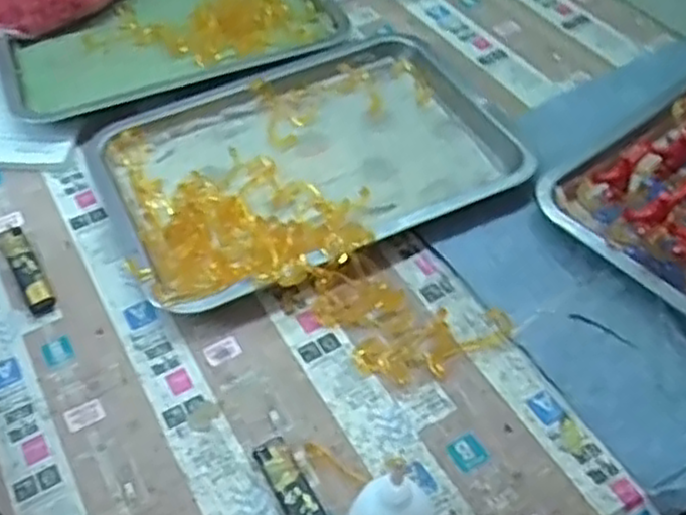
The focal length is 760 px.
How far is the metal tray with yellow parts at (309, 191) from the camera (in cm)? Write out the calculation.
Opposite edges: (121, 253), (484, 109)
Real span ≈ 30.4 cm
Span in the image = √((484 − 121)² + (253 − 109)²) = 391 px
Depth = focal length × real span ÷ span in the image = 760 × 30.4 ÷ 391 = 59.1 cm
